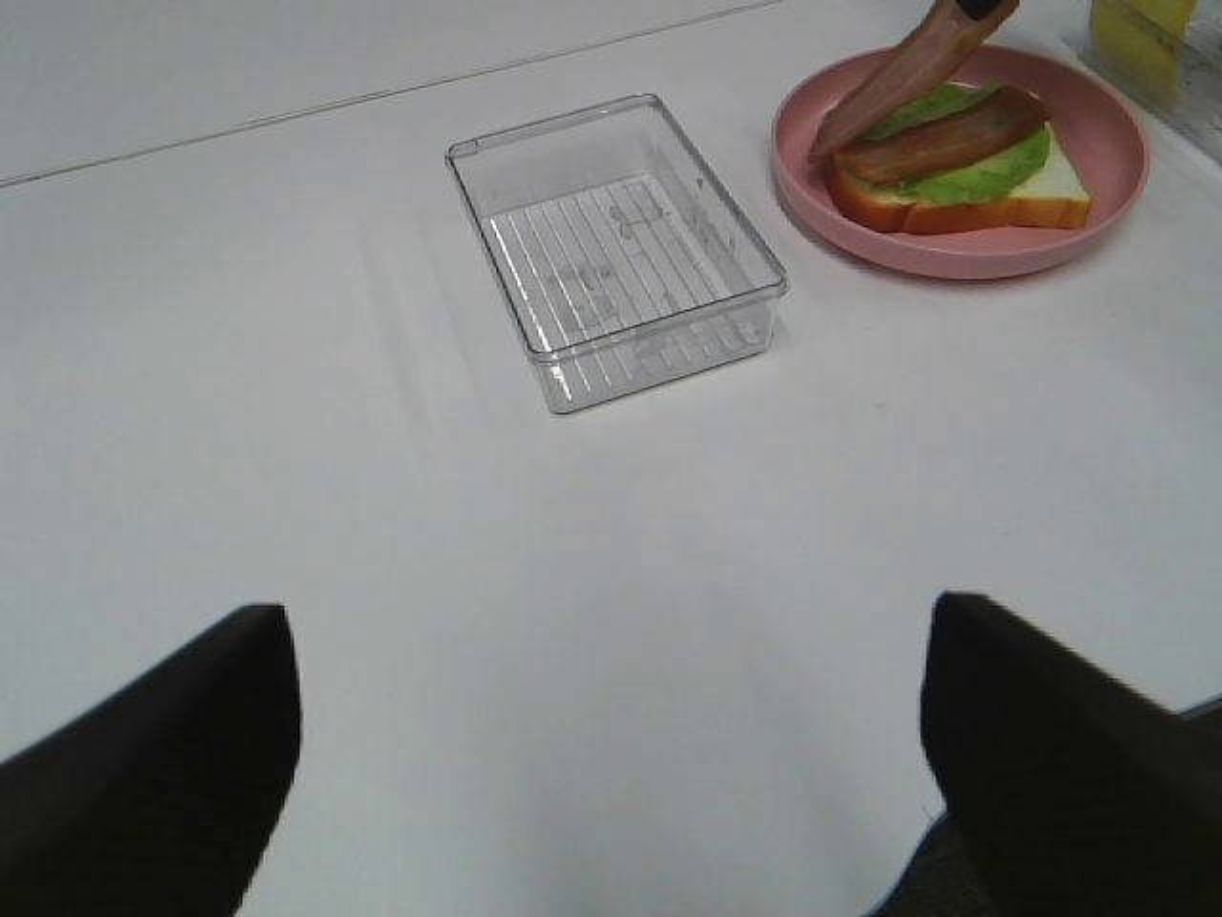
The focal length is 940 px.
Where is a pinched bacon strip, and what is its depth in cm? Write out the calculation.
Position in the image: (951, 142)
Edges: (854, 174), (1040, 105)
Size in pixels = √((1040 - 854)² + (174 - 105)²) = 198 px
Physical size ≈ 12.0 cm
Distance = focal length · physical size / size in pixels = 940 · 12.0 / 198 = 57.0 cm
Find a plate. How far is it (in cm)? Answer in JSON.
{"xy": [1100, 134], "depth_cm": 55.8}
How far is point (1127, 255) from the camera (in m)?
0.519
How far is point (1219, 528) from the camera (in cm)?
40.7
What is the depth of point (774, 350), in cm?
49.3
